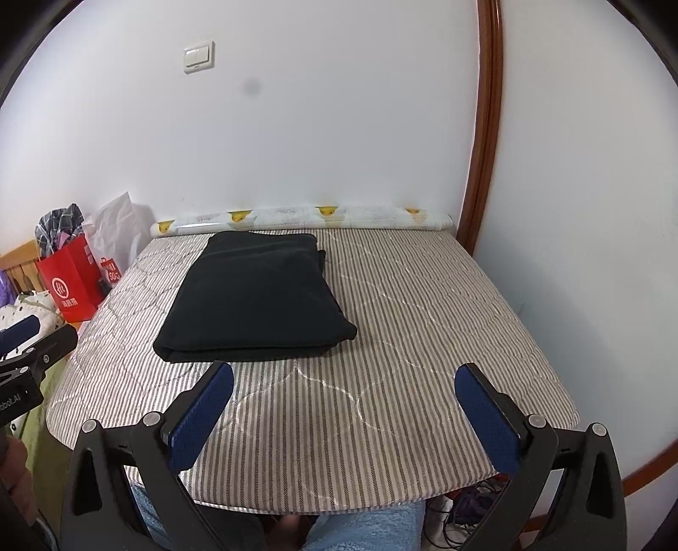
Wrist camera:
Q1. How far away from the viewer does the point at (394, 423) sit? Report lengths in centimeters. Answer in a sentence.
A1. It's 26 centimetres away.

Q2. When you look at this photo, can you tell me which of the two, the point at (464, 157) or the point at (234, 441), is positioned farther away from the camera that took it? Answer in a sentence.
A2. It would be the point at (464, 157).

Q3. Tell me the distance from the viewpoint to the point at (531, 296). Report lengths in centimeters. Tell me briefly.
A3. Looks like 50 centimetres.

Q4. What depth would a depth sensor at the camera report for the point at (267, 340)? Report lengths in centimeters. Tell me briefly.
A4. Roughly 31 centimetres.

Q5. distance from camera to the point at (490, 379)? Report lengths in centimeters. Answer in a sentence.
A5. The depth is 30 centimetres.

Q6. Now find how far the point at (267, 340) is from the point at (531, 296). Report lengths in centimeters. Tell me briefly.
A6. Around 57 centimetres.

